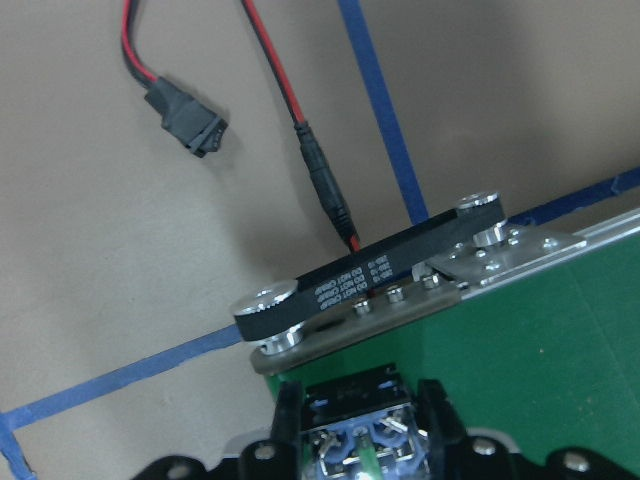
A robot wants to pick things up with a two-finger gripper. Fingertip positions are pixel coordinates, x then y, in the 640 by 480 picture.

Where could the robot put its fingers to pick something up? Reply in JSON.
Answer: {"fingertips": [[138, 138], [194, 66]]}

